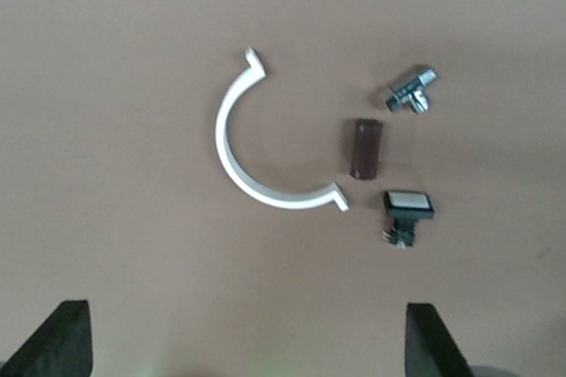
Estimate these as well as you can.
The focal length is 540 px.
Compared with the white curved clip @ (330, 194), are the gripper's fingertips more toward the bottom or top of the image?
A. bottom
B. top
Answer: A
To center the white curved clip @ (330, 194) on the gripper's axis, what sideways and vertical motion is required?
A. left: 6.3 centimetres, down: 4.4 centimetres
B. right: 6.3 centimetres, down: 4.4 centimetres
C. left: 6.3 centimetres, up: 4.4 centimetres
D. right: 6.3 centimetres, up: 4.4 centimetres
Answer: B
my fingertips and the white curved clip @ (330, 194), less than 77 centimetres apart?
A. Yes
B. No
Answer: A
